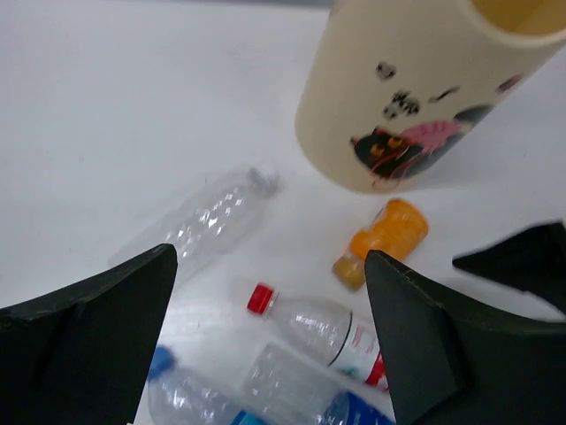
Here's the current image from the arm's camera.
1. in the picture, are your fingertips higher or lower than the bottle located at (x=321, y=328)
Higher.
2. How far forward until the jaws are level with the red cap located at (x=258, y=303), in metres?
0.077 m.
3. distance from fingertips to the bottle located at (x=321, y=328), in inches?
9.0 in.
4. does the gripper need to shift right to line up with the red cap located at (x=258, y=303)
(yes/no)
No.
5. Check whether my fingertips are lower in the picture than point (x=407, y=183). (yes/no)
Yes.
